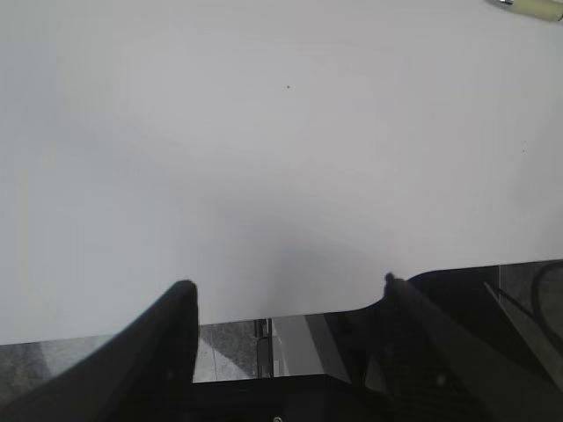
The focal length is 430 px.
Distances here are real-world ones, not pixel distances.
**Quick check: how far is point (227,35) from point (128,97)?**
approximately 8.0 cm

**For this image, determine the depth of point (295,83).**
approximately 30.5 cm

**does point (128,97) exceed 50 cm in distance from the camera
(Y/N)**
N

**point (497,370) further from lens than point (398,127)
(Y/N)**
N

